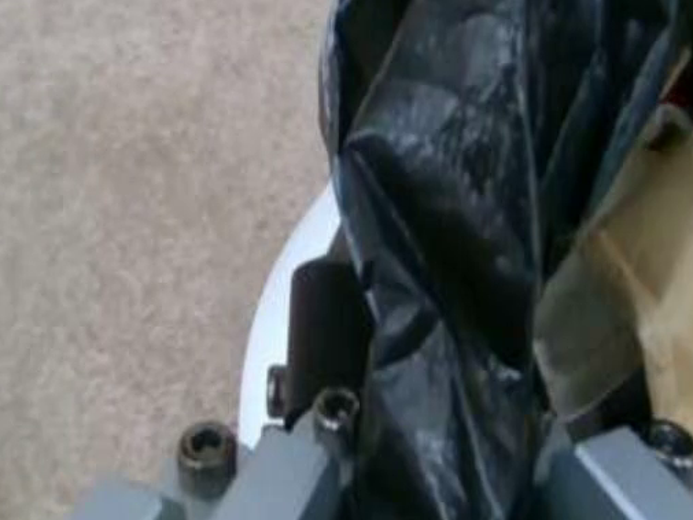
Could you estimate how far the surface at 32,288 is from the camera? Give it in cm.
approx. 42 centimeters
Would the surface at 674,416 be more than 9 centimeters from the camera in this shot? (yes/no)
yes
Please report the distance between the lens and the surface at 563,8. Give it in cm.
approx. 10 centimeters
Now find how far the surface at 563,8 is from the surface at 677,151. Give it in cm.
approx. 7 centimeters
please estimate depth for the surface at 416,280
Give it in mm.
approx. 98 millimeters
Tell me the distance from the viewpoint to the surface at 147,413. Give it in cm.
approx. 41 centimeters
